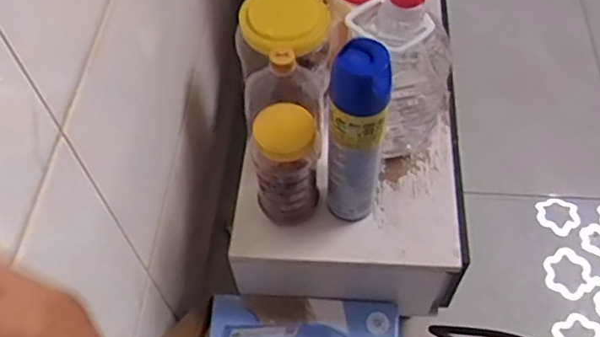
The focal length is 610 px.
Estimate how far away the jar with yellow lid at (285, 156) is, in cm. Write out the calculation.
Edges: (284, 102), (284, 225)
Real span ≈ 15.2 cm
Span in the image = 225 - 102 = 123 px
Distance = focal length * real span / span in the image = 610 * 15.2 / 123 = 75.4 cm
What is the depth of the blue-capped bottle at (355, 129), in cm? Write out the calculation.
Edges: (360, 37), (356, 222)
Real span ≈ 21.8 cm
Span in the image = sqrt((360 - 356)^2 + (222 - 37)^2) = 185 px
Distance = focal length * real span / span in the image = 610 * 21.8 / 185 = 71.9 cm
